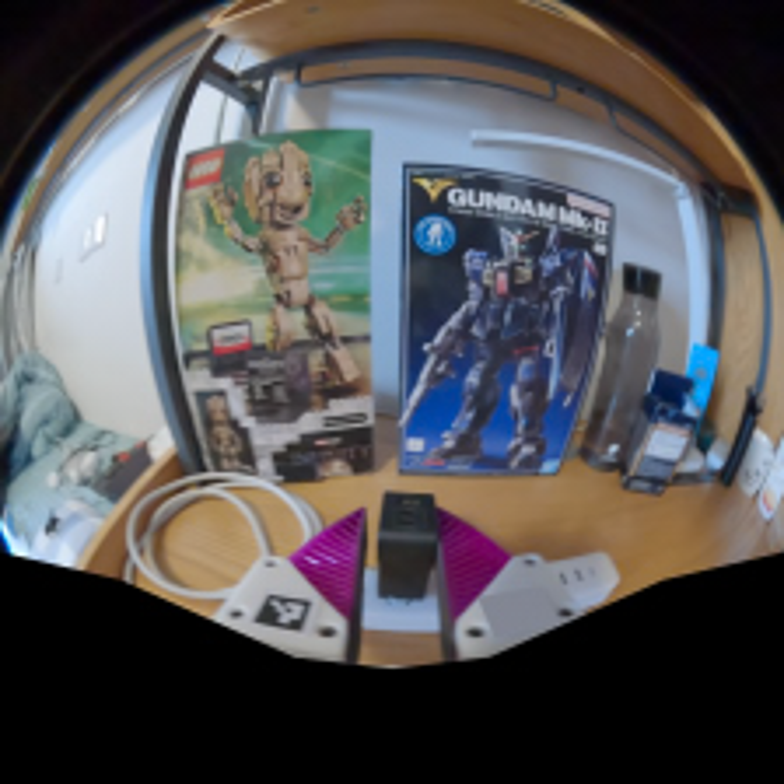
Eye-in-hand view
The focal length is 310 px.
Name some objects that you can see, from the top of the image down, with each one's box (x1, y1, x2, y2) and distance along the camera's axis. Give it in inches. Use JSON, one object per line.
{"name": "green Lego Groot box", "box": [172, 130, 374, 480], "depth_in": 10.9}
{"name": "blue Gundam model box", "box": [399, 164, 616, 476], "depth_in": 10.1}
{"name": "clear water bottle", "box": [581, 262, 662, 472], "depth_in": 10.7}

